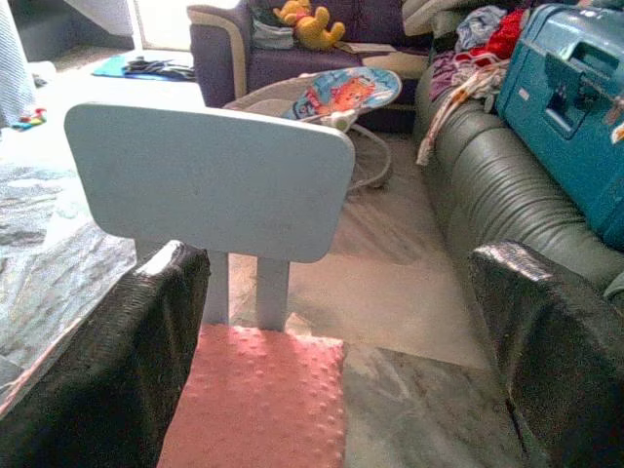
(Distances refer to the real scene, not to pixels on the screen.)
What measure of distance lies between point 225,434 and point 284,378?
0.09 metres

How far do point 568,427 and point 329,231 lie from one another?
0.44 m

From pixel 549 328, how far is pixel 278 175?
424 mm

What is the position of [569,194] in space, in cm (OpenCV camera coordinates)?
(46.2, -6.6, 72.0)

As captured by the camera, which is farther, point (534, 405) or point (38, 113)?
point (38, 113)

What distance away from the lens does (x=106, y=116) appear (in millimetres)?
465

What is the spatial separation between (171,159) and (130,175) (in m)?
0.06

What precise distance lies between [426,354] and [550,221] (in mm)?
439

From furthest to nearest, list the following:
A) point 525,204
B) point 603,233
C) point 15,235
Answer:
point 15,235, point 525,204, point 603,233

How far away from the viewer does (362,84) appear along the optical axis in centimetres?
147.4

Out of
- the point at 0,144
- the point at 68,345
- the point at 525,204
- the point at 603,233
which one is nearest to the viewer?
the point at 68,345

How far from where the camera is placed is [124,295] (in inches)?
2.78

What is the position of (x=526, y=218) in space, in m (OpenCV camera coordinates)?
(0.394, -0.023, 0.739)

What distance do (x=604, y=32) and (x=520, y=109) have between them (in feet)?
0.76

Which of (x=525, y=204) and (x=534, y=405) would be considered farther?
(x=525, y=204)

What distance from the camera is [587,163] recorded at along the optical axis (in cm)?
67.8

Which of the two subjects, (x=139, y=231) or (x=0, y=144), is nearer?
(x=139, y=231)

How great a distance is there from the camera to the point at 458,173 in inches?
39.96

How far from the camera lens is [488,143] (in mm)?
946

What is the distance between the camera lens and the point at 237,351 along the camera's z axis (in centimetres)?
52.8

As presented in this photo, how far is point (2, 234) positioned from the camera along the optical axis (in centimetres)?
118.5

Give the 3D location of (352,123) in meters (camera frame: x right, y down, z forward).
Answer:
(0.124, -0.351, 1.297)

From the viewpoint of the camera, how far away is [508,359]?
86 mm
